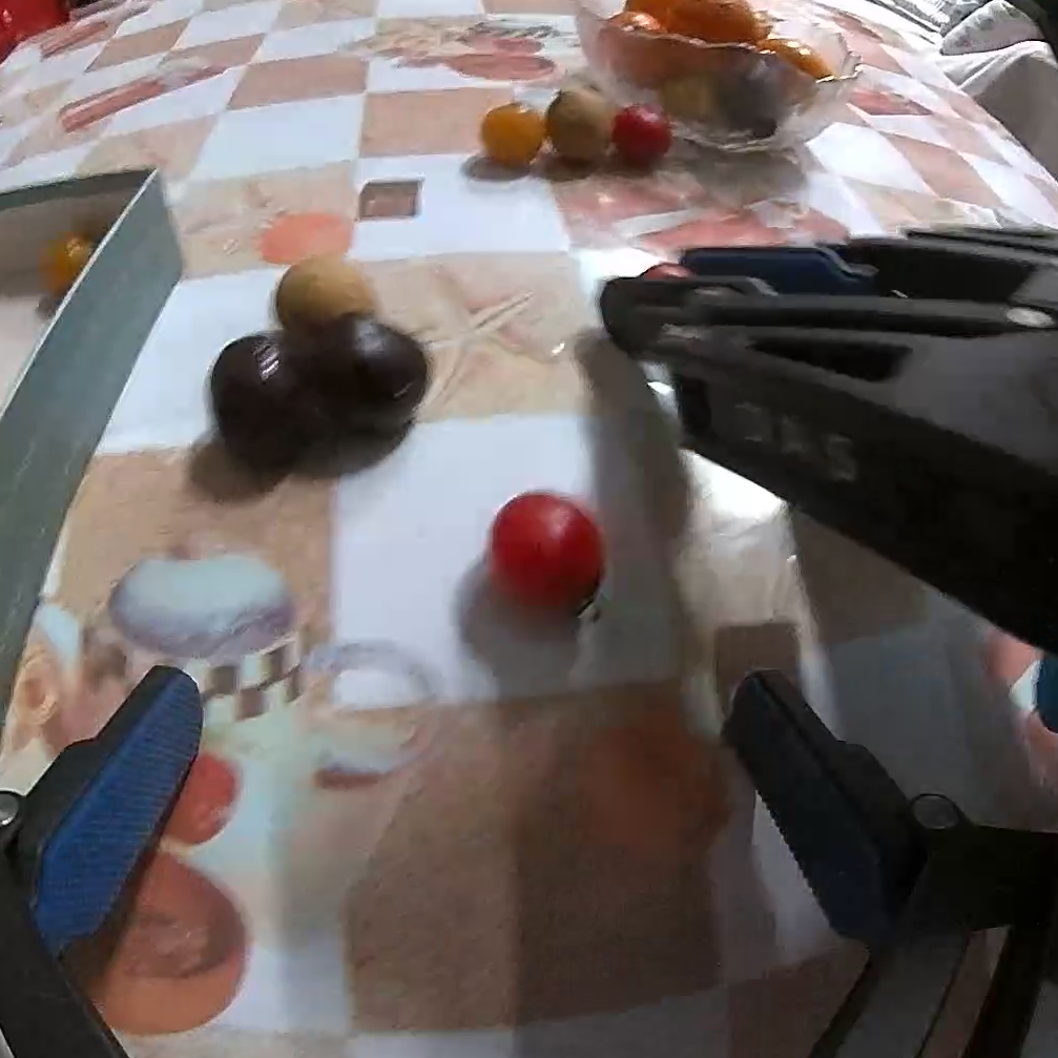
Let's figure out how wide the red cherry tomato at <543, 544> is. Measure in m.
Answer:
It measures about 0.020 m.
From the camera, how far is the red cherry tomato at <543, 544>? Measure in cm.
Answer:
About 11.3 cm.
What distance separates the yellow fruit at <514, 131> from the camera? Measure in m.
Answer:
Looks like 0.198 m.
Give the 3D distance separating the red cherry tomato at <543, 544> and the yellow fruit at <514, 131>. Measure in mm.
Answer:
About 157 mm apart.
